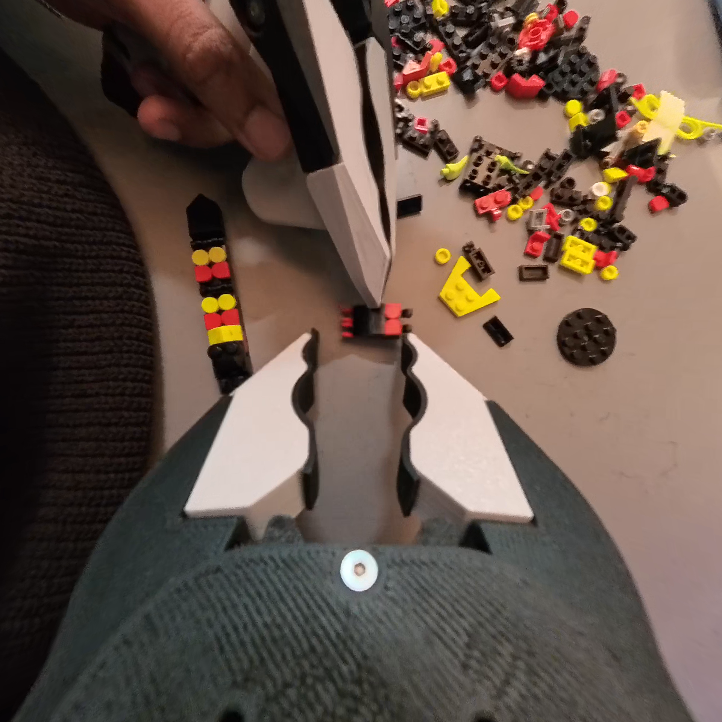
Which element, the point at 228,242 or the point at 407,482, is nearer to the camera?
the point at 407,482

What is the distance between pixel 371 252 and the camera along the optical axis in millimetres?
125

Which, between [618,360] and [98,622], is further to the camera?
[618,360]

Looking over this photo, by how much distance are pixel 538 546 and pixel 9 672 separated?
0.18 meters

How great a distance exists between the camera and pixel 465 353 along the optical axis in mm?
166

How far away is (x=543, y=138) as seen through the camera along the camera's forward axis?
17.5cm

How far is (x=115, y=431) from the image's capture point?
128 millimetres

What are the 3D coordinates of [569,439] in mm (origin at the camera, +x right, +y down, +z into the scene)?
(114, 43, 166)

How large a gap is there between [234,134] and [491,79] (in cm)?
15.5

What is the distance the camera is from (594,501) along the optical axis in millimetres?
165

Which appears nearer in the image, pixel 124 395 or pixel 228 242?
pixel 124 395

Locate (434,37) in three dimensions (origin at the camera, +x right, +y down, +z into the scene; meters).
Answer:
(0.042, -0.186, 0.174)

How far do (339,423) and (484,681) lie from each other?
0.12 m

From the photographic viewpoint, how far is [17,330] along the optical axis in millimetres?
114

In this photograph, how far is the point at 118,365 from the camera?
5.21 inches

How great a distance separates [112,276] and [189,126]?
0.07 metres

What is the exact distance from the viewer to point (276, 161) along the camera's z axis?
0.384ft

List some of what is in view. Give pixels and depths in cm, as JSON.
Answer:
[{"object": "table", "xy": [586, 449], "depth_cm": 16.7}, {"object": "small red-and-black lego assembly", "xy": [373, 321], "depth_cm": 14.9}]
